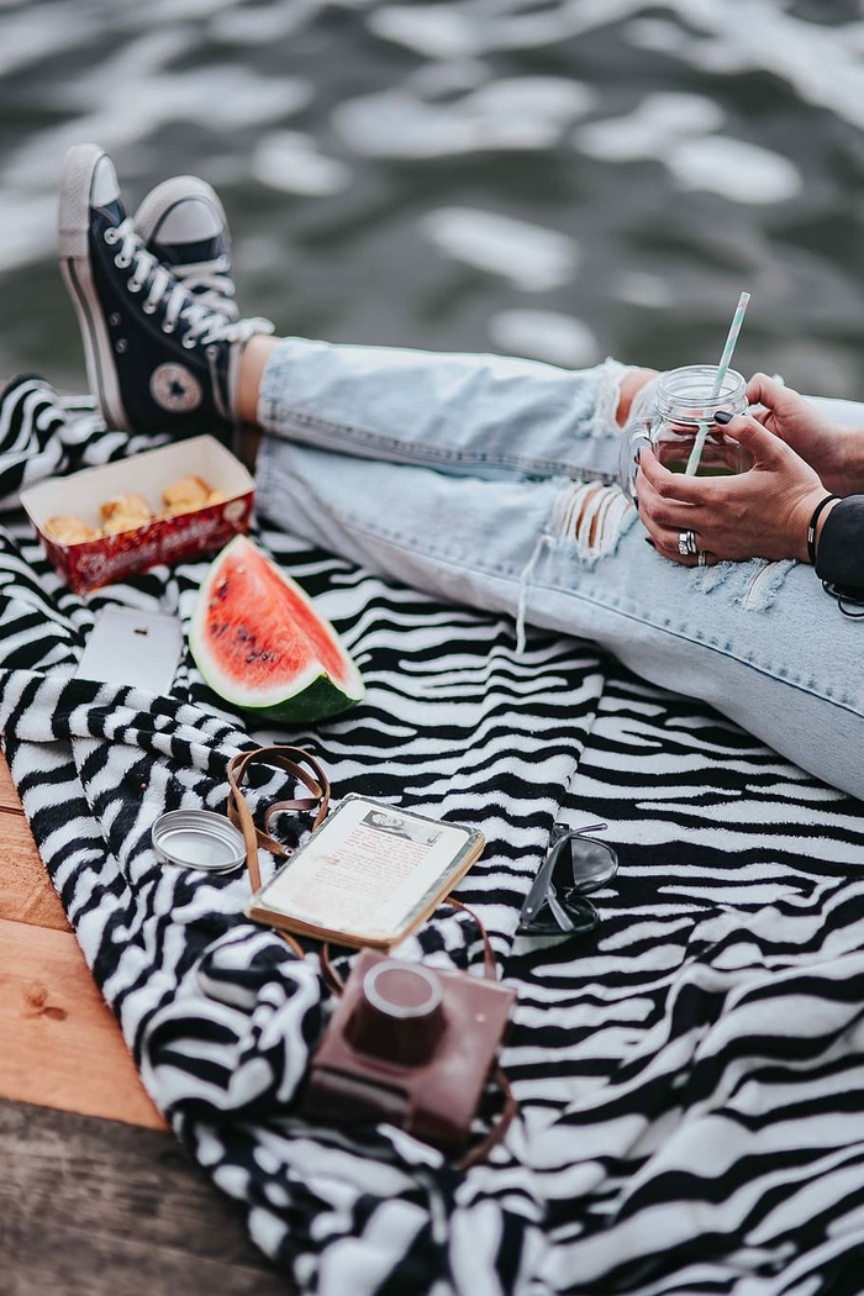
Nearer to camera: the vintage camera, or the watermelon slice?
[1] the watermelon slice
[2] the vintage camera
[2]
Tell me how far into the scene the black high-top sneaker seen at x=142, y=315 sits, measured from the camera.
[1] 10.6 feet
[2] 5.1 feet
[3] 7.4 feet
[2]
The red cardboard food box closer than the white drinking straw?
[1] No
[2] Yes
[1]
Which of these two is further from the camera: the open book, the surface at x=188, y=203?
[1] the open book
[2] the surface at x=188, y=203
[2]
